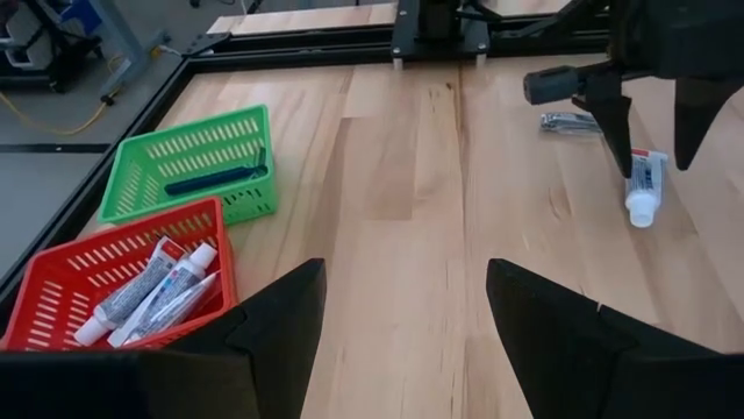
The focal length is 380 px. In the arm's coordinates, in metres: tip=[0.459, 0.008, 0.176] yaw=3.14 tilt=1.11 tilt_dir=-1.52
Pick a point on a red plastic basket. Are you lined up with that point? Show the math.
Red plastic basket: at (70, 274)
Where the gripper would land if lowered vertically: below the picture
Gap right in the picture ≈ -0.285 m
Gap up in the picture ≈ 0.118 m
Picture right, in the arm's axes = (cos(yaw), sin(yaw)) = (cos(3.14), sin(3.14)) = (-1.000, 0.002)
Picture up, in the arm's axes = (-sin(yaw), cos(yaw)) = (-0.002, -1.000)
Move = gap right × picture right + gap up × picture up = -0.285 × (-1.000, 0.002) + 0.118 × (-0.002, -1.000) = (0.285, -0.119) m
Target = tip + move = (0.459, 0.008) + (0.285, -0.119) = (0.744, -0.111) m
Length of the move = √(0.285² + (-0.119)²) = 0.309 m
Lined up (within 0.02 m)? 0.309 ≥ 0.02, so no
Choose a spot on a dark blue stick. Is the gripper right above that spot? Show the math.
Dark blue stick: at (215, 178)
Where the gripper would land if lowered vertically: below the picture
Gap right in the picture ≈ -0.198 m
Gap up in the picture ≈ 0.240 m
Picture right, in the arm's axes = (cos(yaw), sin(yaw)) = (cos(3.14), sin(3.14)) = (-1.000, 0.002)
Picture up, in the arm's axes = (-sin(yaw), cos(yaw)) = (-0.002, -1.000)
Move = gap right × picture right + gap up × picture up = -0.198 × (-1.000, 0.002) + 0.240 × (-0.002, -1.000) = (0.198, -0.240) m
Target = tip + move = (0.459, 0.008) + (0.198, -0.240) = (0.657, -0.232) m
Length of the move = √(0.198² + (-0.240)²) = 0.311 m
Lined up (within 0.02 m)? 0.311 ≥ 0.02, so no
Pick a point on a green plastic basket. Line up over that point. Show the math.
Green plastic basket: at (151, 157)
Where the gripper would land if lowered vertically: below the picture
Gap right in the picture ≈ -0.261 m
Gap up in the picture ≈ 0.252 m
Picture right, in the arm's axes = (cos(yaw), sin(yaw)) = (cos(3.14), sin(3.14)) = (-1.000, 0.002)
Picture up, in the arm's axes = (-sin(yaw), cos(yaw)) = (-0.002, -1.000)
Move = gap right × picture right + gap up × picture up = -0.261 × (-1.000, 0.002) + 0.252 × (-0.002, -1.000) = (0.260, -0.253) m
Target = tip + move = (0.459, 0.008) + (0.260, -0.253) = (0.719, -0.245) m
Length of the move = √(0.260² + (-0.253)²) = 0.363 m
Lined up before the move (within 0.02 m)? 0.363 ≥ 0.02, so no
